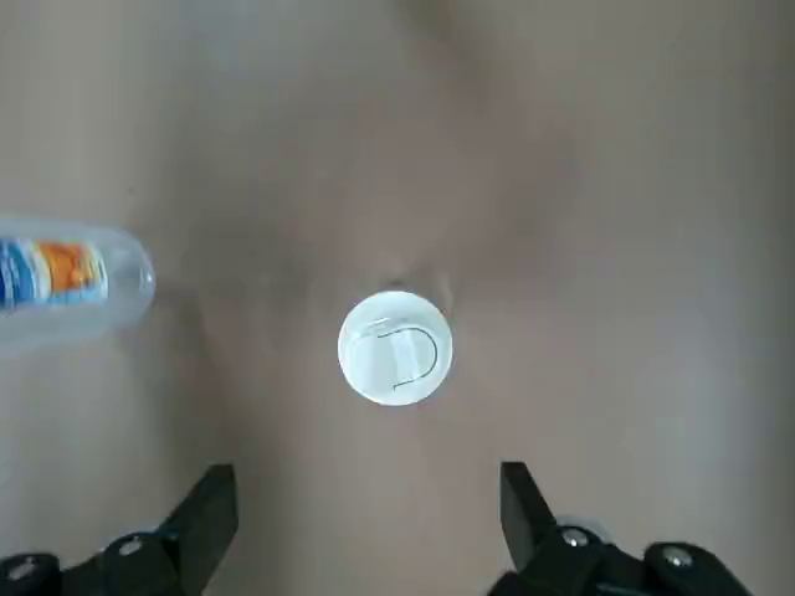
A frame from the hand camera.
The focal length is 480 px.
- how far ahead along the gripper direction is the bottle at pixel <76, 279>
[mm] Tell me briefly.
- Still 207 mm.
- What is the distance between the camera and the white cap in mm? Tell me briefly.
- 217 mm or so.
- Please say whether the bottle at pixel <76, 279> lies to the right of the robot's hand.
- No.
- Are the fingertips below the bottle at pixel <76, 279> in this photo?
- Yes.
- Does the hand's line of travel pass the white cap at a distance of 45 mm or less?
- Yes.
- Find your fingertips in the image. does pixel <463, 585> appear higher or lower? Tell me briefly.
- In the image, pixel <463, 585> appears lower than the fingertips.
